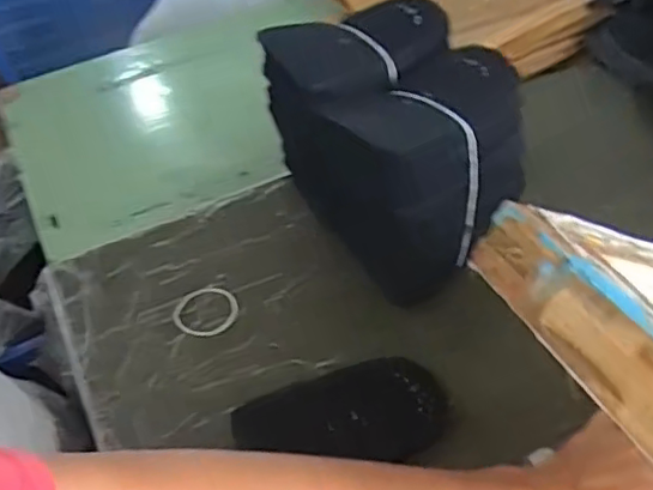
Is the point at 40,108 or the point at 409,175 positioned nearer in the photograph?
the point at 409,175

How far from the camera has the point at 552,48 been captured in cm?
85.6

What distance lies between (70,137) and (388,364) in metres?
0.78

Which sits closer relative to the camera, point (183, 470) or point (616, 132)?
point (183, 470)

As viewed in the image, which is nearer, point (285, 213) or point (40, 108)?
point (285, 213)

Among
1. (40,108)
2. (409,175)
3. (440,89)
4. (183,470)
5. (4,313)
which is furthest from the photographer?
(40,108)

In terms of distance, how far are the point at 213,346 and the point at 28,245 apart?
1.647 feet

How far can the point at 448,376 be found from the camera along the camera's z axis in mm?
521

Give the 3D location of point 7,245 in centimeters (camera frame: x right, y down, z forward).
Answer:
(-41.1, 0.5, 99.5)

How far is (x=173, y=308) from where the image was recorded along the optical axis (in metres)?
0.62

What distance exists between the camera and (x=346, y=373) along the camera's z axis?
53.8 centimetres

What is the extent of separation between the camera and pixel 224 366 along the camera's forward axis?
581mm

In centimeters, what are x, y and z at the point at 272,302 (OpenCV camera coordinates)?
(-4.5, 5.1, 62.7)

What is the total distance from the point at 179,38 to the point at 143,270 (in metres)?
0.55

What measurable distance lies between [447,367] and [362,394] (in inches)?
2.60

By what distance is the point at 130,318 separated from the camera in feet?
2.04

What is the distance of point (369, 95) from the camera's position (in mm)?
551

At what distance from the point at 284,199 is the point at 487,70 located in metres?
0.24

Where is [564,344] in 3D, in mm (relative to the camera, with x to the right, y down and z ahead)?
(83, 35, 244)

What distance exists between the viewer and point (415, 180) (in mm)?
499

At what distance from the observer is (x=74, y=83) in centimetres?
108.4

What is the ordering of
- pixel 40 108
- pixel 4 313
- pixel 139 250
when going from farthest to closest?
pixel 40 108, pixel 4 313, pixel 139 250

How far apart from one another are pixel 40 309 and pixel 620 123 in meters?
0.74
